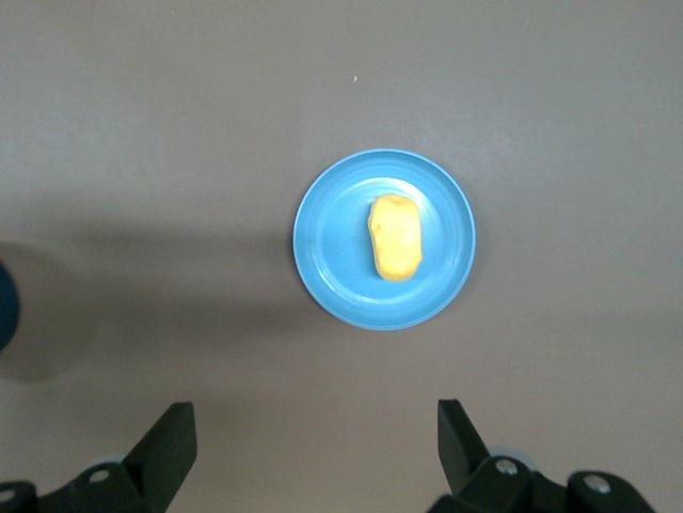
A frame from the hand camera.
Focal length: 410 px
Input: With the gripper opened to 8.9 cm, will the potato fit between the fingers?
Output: Yes.
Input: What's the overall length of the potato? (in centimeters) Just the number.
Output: 8.9
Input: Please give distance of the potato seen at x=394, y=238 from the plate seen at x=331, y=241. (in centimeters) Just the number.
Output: 7.9
